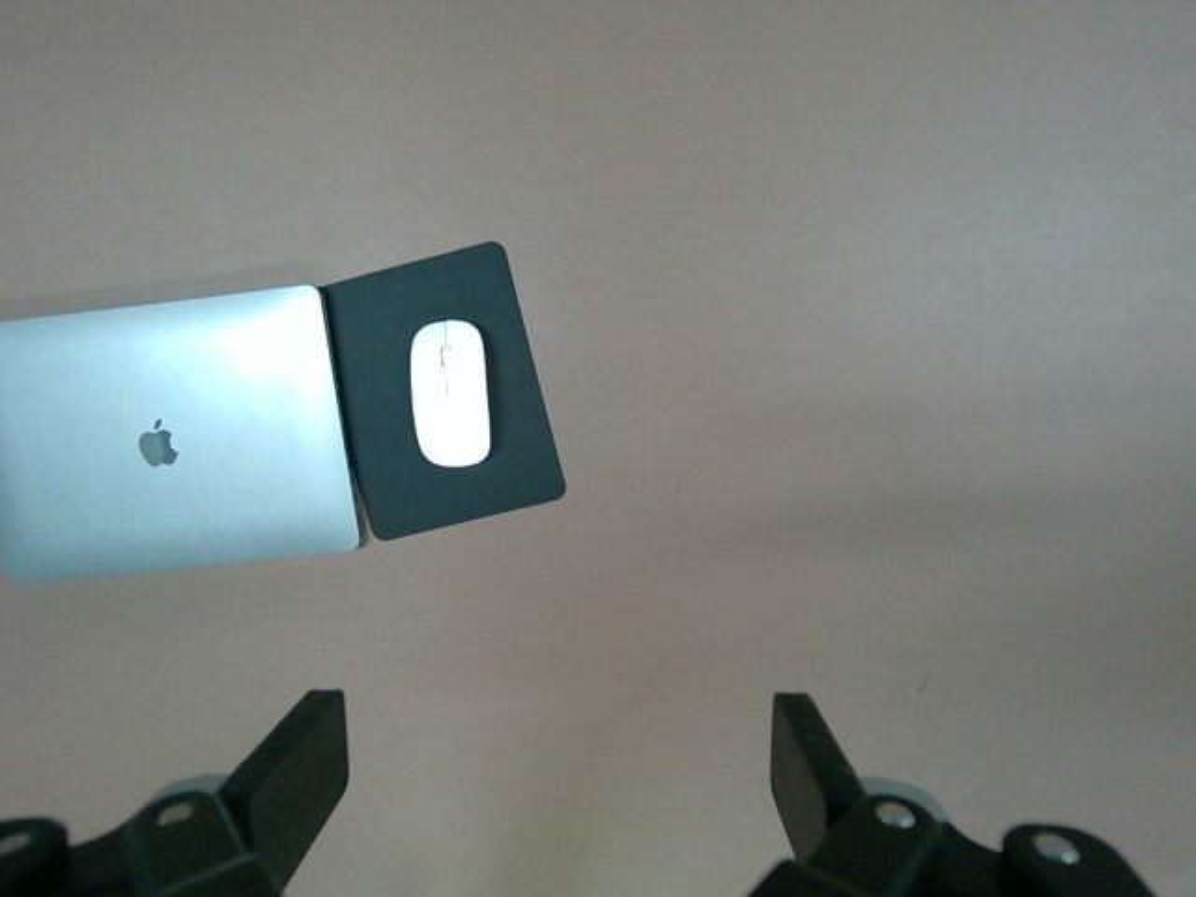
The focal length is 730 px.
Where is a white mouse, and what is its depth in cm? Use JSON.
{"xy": [451, 400], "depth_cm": 55.6}
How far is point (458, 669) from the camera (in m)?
0.607
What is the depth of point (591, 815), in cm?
62.4
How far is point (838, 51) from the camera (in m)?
0.535
